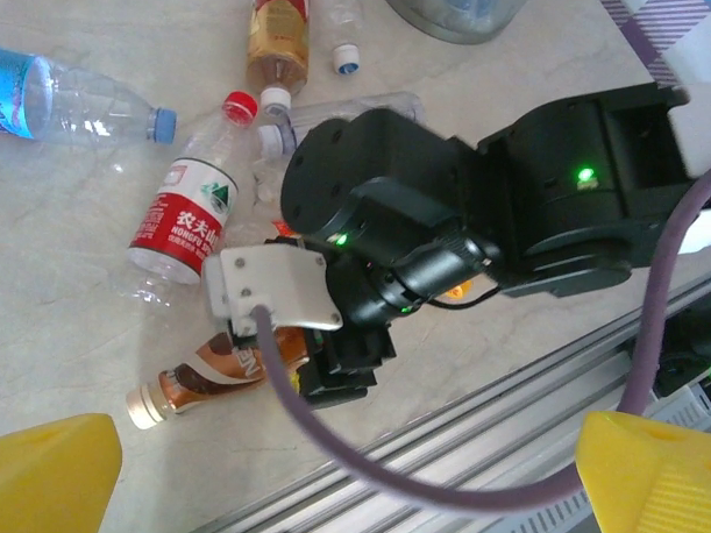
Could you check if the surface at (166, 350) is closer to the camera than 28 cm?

no

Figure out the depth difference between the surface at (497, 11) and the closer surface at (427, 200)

38.7 cm

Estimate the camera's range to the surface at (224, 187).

39.2 cm

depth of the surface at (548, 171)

19.7 cm

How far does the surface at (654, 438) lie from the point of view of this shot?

7.7 cm

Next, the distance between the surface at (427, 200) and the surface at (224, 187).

24.9 cm

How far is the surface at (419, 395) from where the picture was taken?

43.6 cm

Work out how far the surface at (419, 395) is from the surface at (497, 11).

48.5 cm

